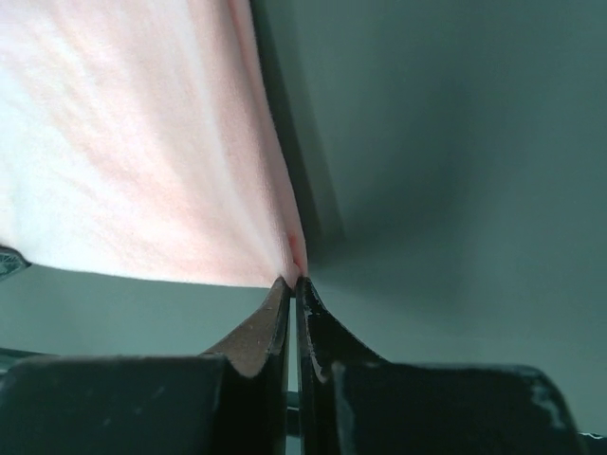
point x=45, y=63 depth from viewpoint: 6 inches.
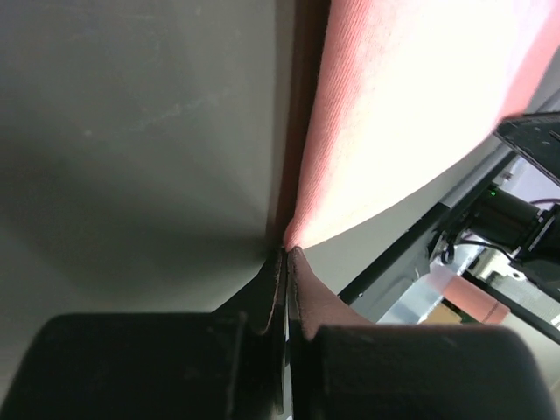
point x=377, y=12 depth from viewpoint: 4 inches.
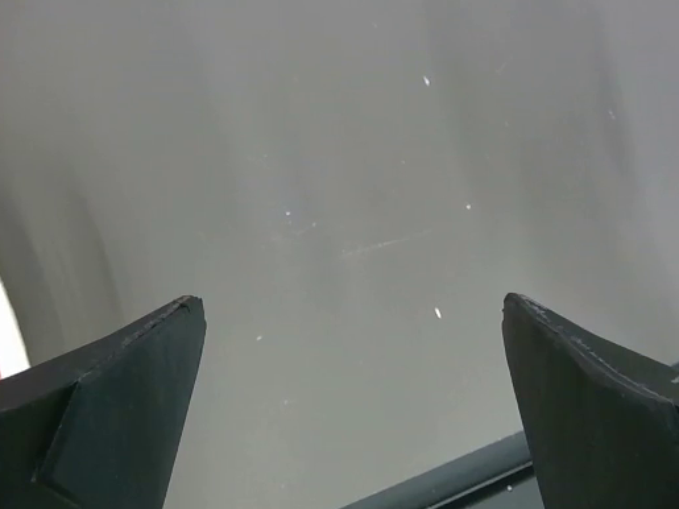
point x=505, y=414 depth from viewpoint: 17 inches.
